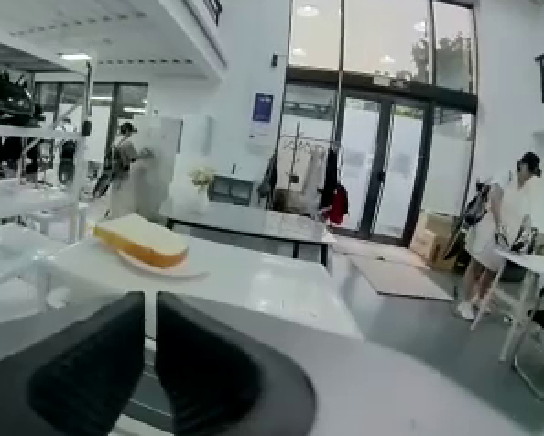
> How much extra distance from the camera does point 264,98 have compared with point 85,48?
My estimate is 1.44 m.
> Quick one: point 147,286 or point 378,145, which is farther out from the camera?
Point 378,145 is the more distant one.
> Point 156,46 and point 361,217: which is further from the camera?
Point 361,217 is deeper.
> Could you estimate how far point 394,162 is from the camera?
About 4.76 m.
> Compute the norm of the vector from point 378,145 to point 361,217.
~1.18 m
